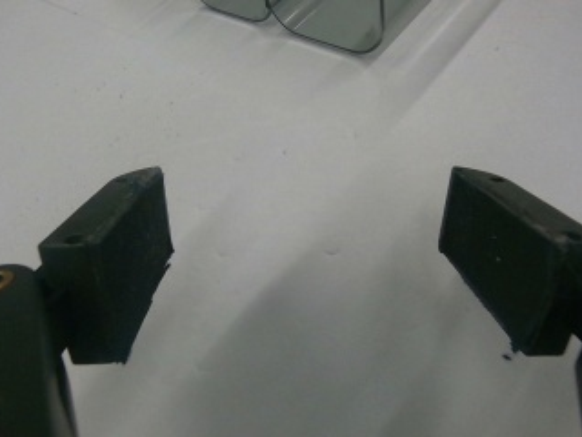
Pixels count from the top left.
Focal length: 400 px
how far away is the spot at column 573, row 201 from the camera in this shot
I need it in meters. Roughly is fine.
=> 0.12 m
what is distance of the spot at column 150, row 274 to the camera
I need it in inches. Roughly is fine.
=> 4 in
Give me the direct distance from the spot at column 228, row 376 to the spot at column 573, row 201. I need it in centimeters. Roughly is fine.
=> 11 cm
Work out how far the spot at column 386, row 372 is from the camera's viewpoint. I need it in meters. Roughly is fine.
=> 0.10 m
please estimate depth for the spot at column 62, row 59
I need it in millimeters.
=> 222 mm
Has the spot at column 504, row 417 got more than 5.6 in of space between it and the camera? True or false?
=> False
